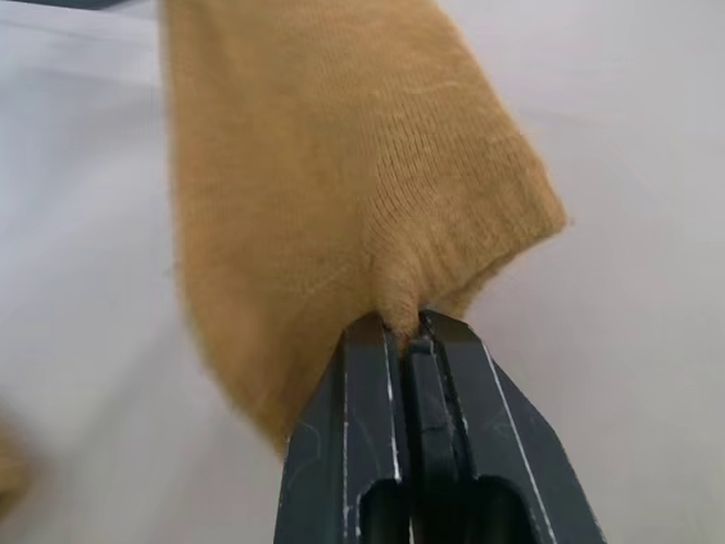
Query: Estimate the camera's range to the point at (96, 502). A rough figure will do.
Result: About 0.12 meters.
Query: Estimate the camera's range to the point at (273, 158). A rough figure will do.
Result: About 0.12 meters.
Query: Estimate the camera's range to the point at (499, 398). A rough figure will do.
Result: About 0.07 meters.
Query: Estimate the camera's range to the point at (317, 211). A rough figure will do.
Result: About 0.11 meters.
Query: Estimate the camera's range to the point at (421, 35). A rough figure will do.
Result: About 0.12 meters.
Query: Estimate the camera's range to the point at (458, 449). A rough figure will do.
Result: About 0.06 meters.
